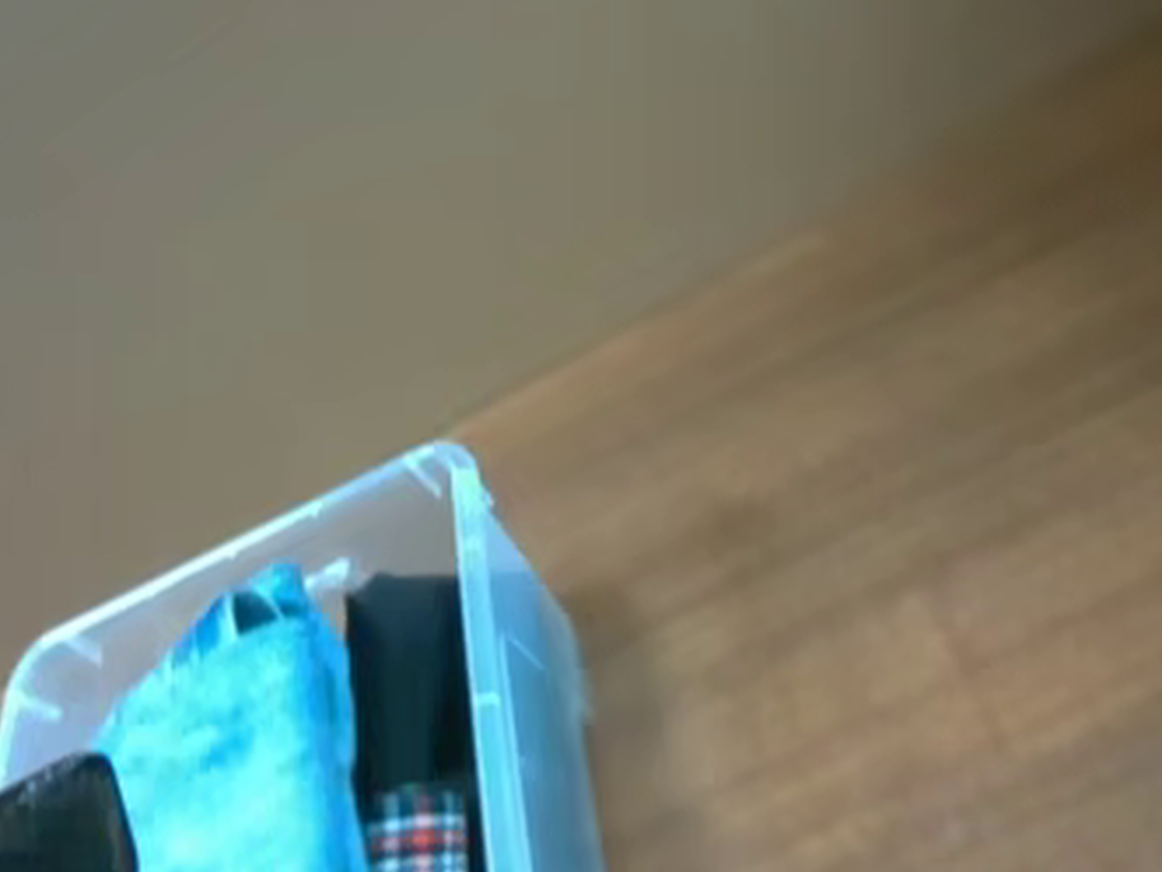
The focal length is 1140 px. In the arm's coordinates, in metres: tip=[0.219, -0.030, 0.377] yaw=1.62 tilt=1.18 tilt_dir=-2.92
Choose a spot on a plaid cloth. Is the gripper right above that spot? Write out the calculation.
Plaid cloth: at (414, 821)
Where the gripper would land: below the image
Offset right in the image ≈ -0.236 m
Offset up in the image ≈ 0.128 m
Image right, in the arm's axes = (cos(yaw), sin(yaw)) = (cos(1.62), sin(1.62)) = (-0.049, 0.999)
Image up, in the arm's axes = (-sin(yaw), cos(yaw)) = (-0.999, -0.049)
Move = offset right * image right + offset up * image up = -0.236 * (-0.049, 0.999) + 0.128 * (-0.999, -0.049) = (-0.116, -0.242) m
Goal = tip + move = (0.219, -0.030) + (-0.116, -0.242) = (0.103, -0.272) m
Length of the move = sqrt((-0.116)^2 + (-0.242)^2) = 0.268 m
Lined up (within 0.02 m)? 0.268 >= 0.02, so no
